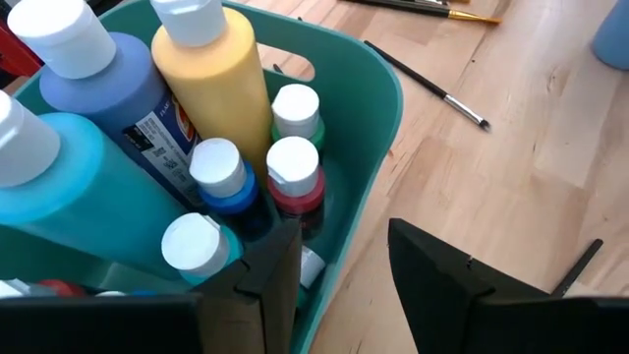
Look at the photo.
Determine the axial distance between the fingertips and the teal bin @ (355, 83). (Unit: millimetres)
About 101 mm.

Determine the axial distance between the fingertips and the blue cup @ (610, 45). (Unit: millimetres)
About 240 mm.

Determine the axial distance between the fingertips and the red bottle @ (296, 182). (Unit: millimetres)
About 54 mm.

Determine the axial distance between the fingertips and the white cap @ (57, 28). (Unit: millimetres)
About 31 mm.

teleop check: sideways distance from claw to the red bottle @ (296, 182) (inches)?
0.8 in to the left.

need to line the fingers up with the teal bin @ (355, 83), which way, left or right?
Right.

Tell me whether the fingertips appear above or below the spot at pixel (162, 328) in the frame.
Above.

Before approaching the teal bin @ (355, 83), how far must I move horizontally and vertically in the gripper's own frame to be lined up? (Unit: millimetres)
12 mm to the right, 45 mm up.

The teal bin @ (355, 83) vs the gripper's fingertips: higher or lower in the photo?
Higher.

